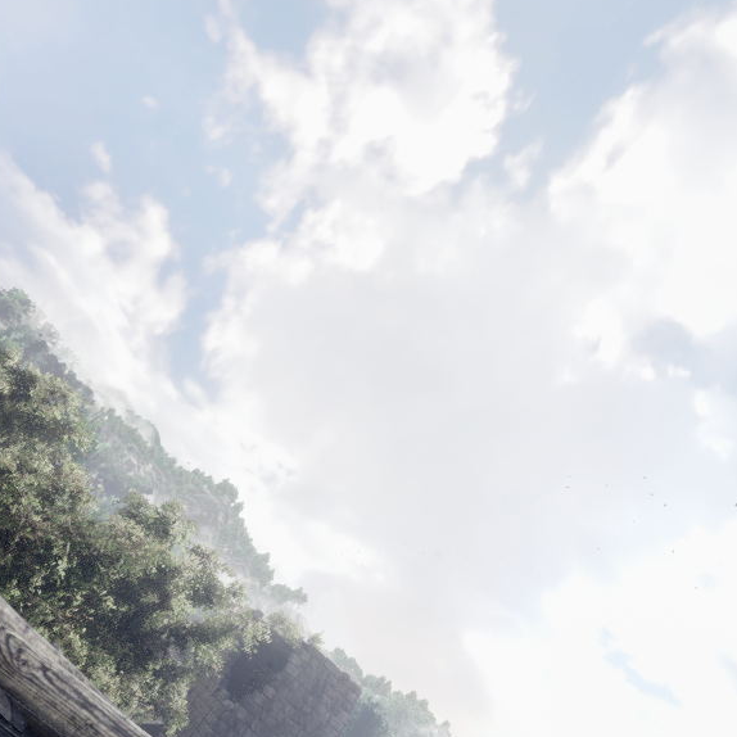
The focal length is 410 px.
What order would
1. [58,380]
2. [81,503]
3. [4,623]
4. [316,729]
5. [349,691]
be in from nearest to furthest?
[4,623]
[81,503]
[58,380]
[316,729]
[349,691]

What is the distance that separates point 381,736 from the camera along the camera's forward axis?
40.9m

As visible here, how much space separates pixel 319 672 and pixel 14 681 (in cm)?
2208

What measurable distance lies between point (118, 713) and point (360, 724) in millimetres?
48107

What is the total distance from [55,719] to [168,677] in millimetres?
14544

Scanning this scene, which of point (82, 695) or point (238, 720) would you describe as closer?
point (82, 695)

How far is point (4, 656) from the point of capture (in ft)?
12.6

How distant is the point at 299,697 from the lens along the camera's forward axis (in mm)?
20792

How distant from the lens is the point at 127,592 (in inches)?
514

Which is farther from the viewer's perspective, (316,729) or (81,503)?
(316,729)

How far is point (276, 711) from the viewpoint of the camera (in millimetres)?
20096

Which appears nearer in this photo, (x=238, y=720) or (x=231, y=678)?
(x=238, y=720)

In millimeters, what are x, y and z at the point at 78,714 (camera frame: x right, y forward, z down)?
(-2614, 3841, 3125)

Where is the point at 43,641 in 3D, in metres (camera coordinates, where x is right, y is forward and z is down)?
(-3.27, 4.27, 2.74)

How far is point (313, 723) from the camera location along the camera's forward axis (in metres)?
20.7

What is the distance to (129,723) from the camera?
4029 mm

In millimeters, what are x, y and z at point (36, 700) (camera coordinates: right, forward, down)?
(-2935, 3766, 2934)

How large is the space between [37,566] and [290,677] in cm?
1726

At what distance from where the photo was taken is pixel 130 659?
12.2 metres

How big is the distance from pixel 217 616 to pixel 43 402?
35.7 feet

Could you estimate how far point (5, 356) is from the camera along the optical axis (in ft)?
58.3

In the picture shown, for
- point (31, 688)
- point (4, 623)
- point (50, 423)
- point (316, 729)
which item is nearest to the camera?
point (31, 688)

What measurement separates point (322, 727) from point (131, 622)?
1319 cm
